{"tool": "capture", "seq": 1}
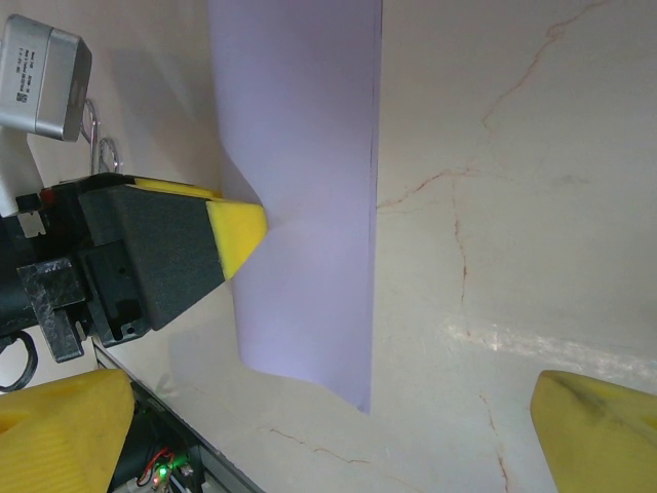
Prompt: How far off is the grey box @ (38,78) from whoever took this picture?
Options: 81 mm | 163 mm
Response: 163 mm

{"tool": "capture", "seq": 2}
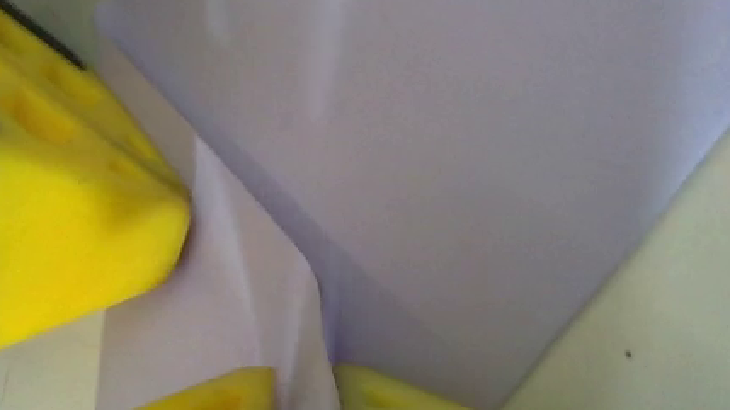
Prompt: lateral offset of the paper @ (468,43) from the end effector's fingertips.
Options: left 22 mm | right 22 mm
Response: right 22 mm

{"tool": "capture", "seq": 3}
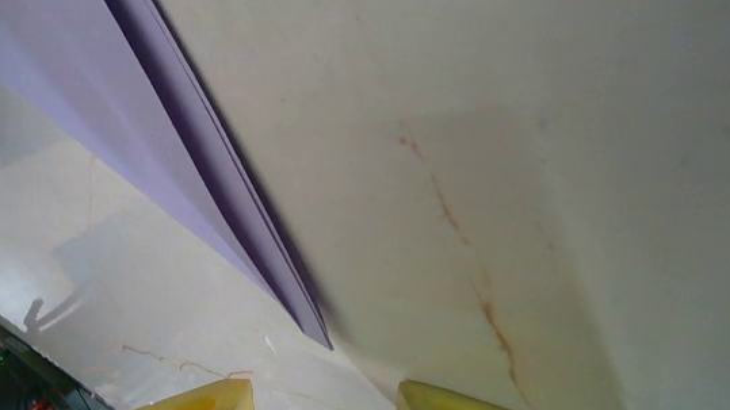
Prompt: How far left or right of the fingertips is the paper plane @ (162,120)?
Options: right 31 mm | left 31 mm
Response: left 31 mm

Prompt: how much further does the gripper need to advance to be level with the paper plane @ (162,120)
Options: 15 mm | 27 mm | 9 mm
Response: 27 mm

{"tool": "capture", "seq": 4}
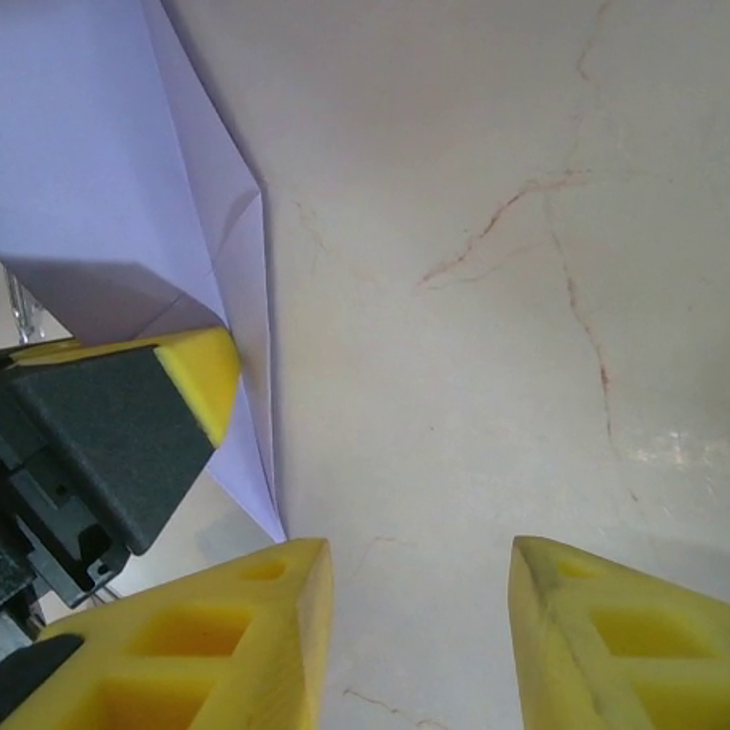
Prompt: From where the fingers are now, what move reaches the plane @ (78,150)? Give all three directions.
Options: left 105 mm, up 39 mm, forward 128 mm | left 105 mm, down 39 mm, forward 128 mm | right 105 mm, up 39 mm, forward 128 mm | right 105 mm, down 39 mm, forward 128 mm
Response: left 105 mm, up 39 mm, forward 128 mm

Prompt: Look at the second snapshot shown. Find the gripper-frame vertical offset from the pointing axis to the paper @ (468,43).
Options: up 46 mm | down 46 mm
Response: up 46 mm

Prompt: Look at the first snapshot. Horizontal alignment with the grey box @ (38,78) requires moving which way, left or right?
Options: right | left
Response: left

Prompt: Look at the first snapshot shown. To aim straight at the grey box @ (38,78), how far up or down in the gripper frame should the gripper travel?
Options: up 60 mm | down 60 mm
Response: up 60 mm

